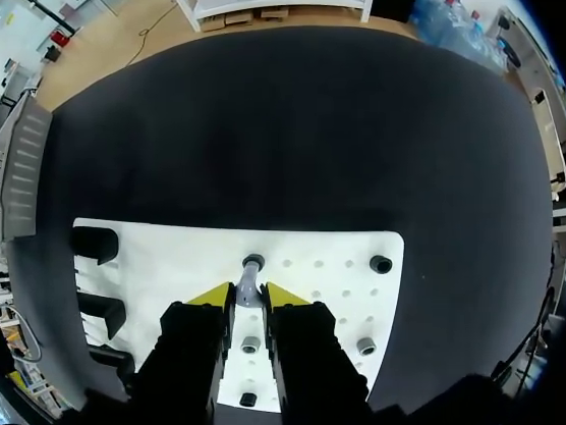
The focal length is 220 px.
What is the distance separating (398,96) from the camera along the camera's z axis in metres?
0.138

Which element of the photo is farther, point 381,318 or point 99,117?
point 99,117

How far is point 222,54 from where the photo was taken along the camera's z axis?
0.152 m

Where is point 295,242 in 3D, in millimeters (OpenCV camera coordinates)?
(8, 18, 132)

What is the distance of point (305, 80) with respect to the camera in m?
0.144

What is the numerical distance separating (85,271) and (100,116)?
0.173 m

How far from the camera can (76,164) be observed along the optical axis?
0.158m

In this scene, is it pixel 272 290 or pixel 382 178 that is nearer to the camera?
pixel 272 290

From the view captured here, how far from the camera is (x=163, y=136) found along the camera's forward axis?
14.9 centimetres

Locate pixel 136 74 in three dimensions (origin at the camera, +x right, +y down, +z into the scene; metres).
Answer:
(-0.155, -0.152, 0.159)

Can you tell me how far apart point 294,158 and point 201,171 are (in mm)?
67

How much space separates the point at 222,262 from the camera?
0.134 m

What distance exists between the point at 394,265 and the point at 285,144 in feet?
0.360

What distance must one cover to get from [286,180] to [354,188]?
0.149ft

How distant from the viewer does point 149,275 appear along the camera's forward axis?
0.449 ft

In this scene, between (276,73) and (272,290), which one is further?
(276,73)

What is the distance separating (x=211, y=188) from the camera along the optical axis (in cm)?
14.3

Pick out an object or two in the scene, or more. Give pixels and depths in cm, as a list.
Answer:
- small lilac earbud [248, 272]: 11.0 cm
